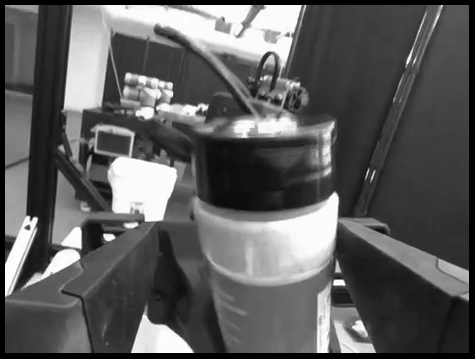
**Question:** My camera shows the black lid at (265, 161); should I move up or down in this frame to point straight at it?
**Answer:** Up

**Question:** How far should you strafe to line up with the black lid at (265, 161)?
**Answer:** Right by 2 mm

